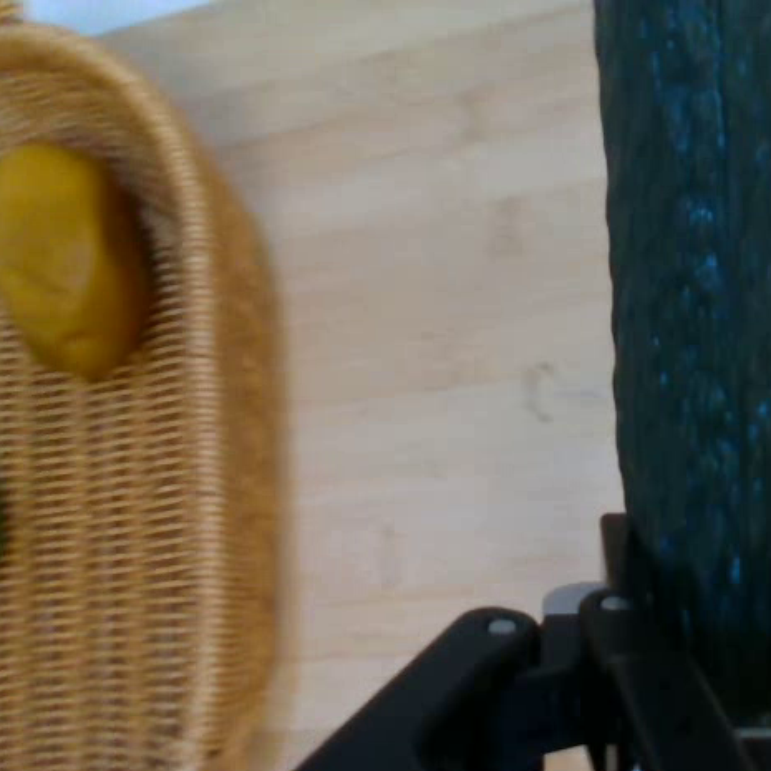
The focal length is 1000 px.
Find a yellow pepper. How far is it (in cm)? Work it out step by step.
Location: (65, 257)
Edge pixels: (74, 151), (74, 375)
Apparent size = 375 - 151 = 224 px
Real size ≈ 8.5 cm
Distance = focal length × real size / apparent size = 1000 × 8.5 / 224 = 37.9 cm
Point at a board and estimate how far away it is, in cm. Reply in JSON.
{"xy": [443, 380], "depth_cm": 38.4}
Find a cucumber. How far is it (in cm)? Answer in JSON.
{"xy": [707, 330], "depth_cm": 14.5}
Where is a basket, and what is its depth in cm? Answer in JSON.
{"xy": [148, 547], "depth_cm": 39.2}
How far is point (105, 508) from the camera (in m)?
0.40
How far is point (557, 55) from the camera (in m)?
0.39
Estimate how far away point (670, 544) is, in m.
0.15
